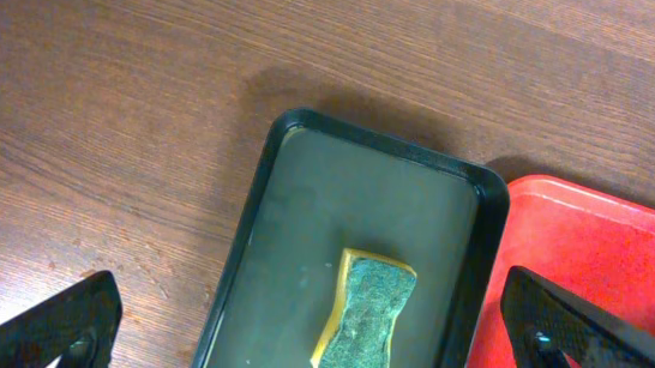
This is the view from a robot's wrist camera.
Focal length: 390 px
Is the sponge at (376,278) still farther away than 60 mm along the line the tool tip is pointing?
A) Yes B) No
Answer: A
Teleop check — nudging the hand 100 mm forward, would it still be short of the red tray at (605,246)?
A) Yes B) No
Answer: A
How far do I shift left or right to line up with the sponge?
A) 47 mm left B) 47 mm right
Answer: B
